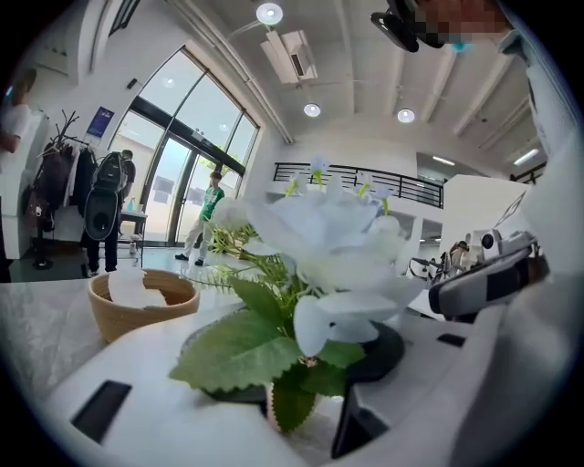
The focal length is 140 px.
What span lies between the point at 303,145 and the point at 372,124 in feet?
9.384

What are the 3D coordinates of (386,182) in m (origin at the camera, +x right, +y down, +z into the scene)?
(3.144, -1.649, 3.863)

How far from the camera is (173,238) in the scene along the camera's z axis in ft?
8.666

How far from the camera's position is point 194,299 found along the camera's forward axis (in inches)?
8.24

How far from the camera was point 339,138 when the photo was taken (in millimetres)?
4424

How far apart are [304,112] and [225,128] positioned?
3214 mm

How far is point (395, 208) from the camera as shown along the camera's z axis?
12.019ft

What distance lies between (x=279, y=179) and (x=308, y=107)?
9.144 feet

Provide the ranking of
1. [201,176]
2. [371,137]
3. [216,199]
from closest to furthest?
[216,199] → [201,176] → [371,137]

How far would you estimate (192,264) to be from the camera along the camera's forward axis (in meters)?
2.216

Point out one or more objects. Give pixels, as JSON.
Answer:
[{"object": "vase", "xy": [272, 418]}, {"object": "flowers", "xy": [328, 242]}]

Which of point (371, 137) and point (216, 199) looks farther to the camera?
point (371, 137)

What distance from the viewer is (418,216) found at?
3368 millimetres

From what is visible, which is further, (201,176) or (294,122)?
(294,122)

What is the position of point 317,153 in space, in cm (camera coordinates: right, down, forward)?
(98.3, -298.9, 472.6)

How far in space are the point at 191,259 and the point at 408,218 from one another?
6076 mm

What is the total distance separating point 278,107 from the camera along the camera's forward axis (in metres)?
4.070

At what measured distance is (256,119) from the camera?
3.926m
